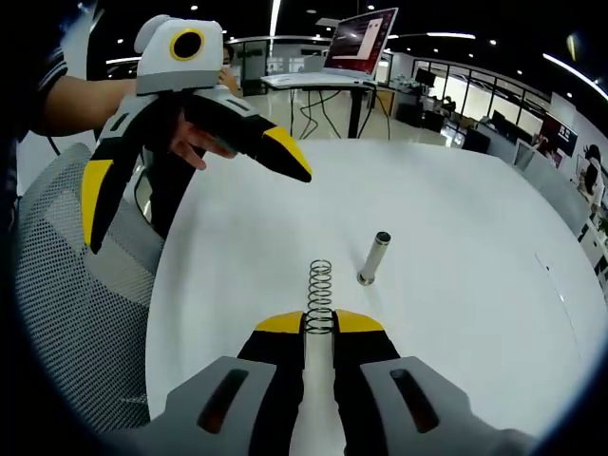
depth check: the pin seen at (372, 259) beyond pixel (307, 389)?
yes
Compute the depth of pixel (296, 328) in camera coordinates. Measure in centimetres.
~8.8 cm
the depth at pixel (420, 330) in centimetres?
~14.0 cm
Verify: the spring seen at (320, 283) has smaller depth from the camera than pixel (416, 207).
yes
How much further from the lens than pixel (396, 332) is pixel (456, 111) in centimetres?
~335.9 cm
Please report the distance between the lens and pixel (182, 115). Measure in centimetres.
~13.7 cm
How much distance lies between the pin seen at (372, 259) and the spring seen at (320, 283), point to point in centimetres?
~5.2 cm
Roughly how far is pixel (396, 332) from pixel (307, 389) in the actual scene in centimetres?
~8.5 cm
